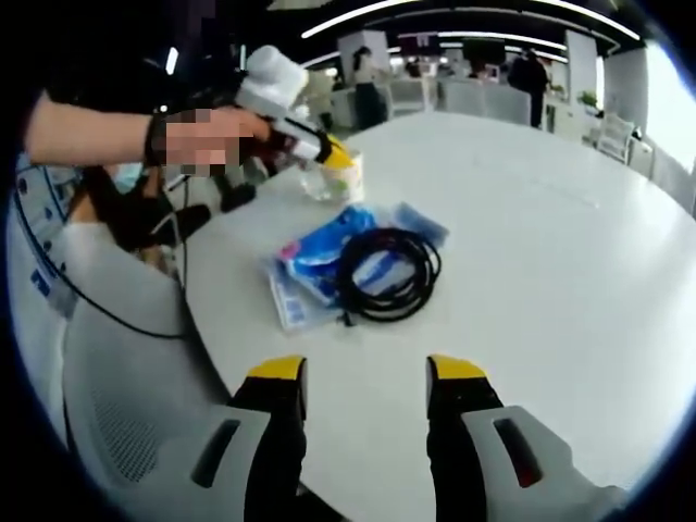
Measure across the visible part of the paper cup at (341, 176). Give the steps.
Physical span ≈ 6.1 cm
Endpoints: (323, 177), (362, 176)
Span in pixels = √((362 - 323)² + (177 - 176)²) = 39 px
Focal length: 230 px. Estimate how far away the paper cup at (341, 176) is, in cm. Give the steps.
Depth = focal length × physical span / span in pixels = 230 × 6.1 / 39 = 36.0 cm
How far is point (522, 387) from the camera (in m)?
0.13
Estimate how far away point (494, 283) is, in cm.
21.5
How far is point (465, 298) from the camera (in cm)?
21.1
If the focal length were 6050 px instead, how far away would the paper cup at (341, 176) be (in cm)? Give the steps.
Depth = focal length × physical span / span in pixels = 6050 × 6.1 / 39 = 946.3 cm
